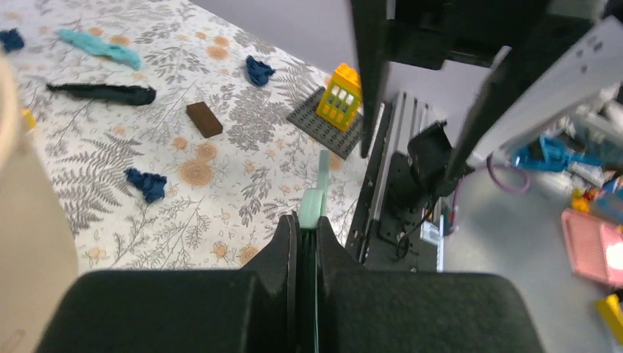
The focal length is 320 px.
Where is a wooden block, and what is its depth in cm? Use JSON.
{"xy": [200, 113], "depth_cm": 48.2}
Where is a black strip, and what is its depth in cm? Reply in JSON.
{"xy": [355, 245], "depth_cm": 47.3}
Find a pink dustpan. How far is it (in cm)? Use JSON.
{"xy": [593, 239], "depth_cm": 65.3}
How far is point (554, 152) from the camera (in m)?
0.73
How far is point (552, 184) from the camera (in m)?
0.75
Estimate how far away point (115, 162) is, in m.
0.41
